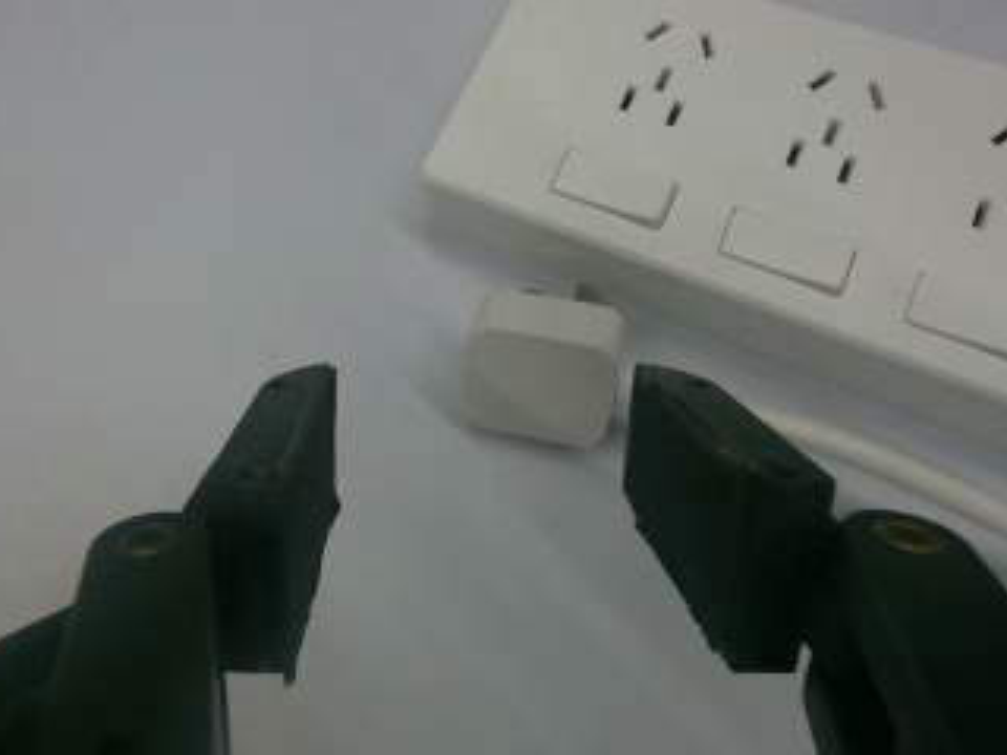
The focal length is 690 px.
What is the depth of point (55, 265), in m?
0.217
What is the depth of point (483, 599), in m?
0.171
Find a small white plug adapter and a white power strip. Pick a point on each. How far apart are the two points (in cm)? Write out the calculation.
Small white plug adapter: pixel (542, 369), depth ~ 15.6 cm
White power strip: pixel (829, 174), depth ~ 16.8 cm
Difference in the image plane ~ 8.7 cm
Depth difference = 16.8 - 15.6 = 1.2 cm
Distance = sqrt(difference in the image plane**2 + depth difference**2) = sqrt(8.7**2 + 1.2**2) = 8.8 cm
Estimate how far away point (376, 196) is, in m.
0.210
